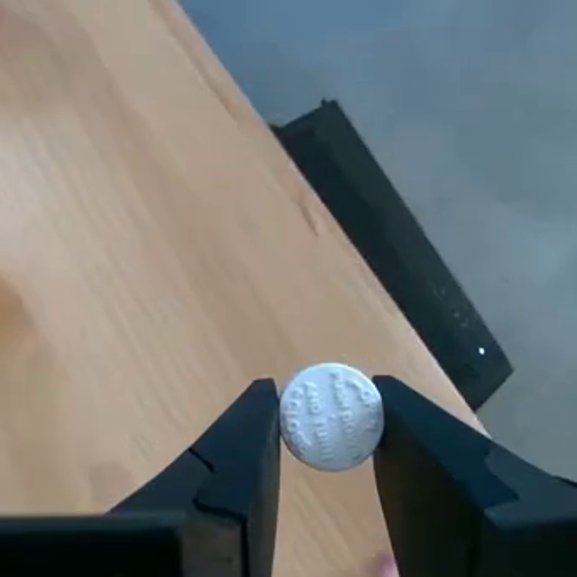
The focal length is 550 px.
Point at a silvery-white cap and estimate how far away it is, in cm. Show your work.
Position in the image: (333, 416)
Edge pixels: (332, 364), (332, 470)
Size in pixels = 470 − 364 = 106 px
True size ≈ 1.8 cm
Distance = focal length × true size ÷ size in pixels = 550 × 1.8 ÷ 106 = 9.3 cm
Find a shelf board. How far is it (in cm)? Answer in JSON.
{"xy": [63, 340], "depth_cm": 22.4}
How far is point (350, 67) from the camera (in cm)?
133.3
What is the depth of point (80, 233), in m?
0.23
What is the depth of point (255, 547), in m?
0.07
